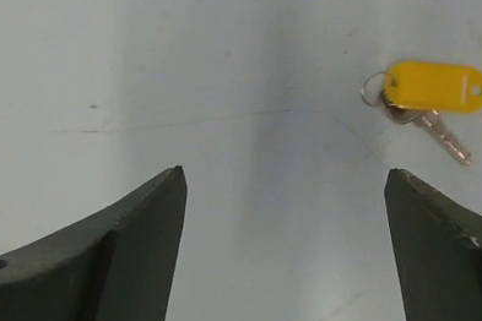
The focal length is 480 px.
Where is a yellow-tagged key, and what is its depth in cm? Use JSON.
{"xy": [415, 85], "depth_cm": 22.6}
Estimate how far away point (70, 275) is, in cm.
7.3
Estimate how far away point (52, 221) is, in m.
0.24
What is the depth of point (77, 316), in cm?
7.5
